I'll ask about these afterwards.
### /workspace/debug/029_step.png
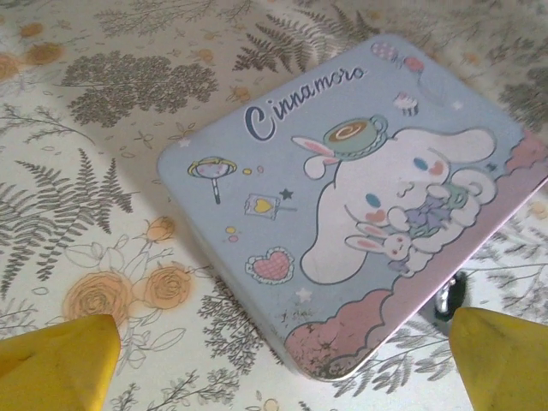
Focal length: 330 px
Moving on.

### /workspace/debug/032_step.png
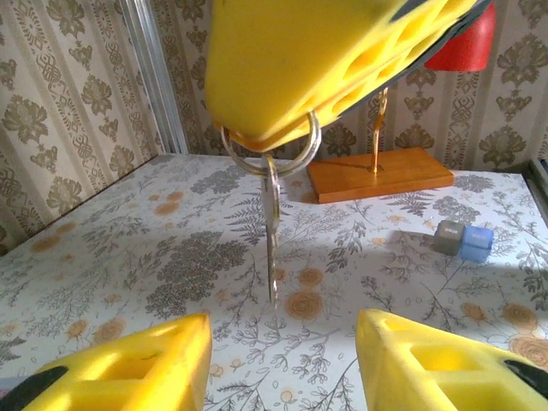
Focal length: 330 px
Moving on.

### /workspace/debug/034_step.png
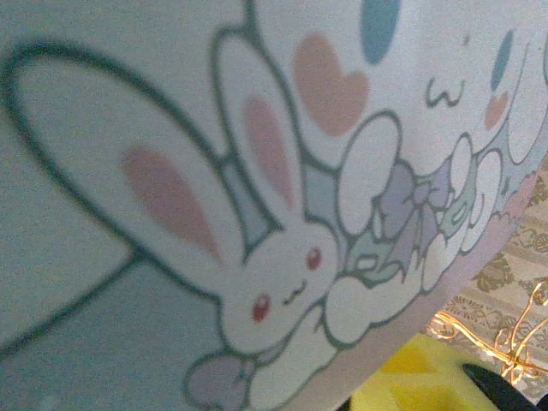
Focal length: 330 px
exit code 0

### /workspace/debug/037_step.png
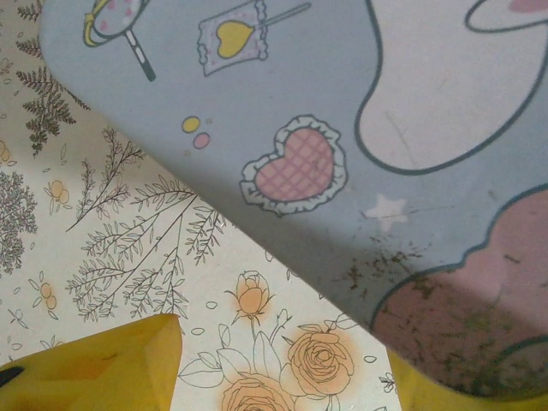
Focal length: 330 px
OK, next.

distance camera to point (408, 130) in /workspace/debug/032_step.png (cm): 60.0
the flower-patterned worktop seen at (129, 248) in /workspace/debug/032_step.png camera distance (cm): 46.4
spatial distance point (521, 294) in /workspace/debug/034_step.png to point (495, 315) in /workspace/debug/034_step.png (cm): 4.9
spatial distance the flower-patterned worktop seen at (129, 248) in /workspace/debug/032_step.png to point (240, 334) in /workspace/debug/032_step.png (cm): 23.1
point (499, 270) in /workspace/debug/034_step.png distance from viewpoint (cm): 52.1
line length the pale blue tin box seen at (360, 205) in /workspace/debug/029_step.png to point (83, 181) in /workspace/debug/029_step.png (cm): 19.7
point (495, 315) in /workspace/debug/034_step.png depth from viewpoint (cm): 52.3
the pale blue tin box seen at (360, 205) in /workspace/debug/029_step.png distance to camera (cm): 15.3
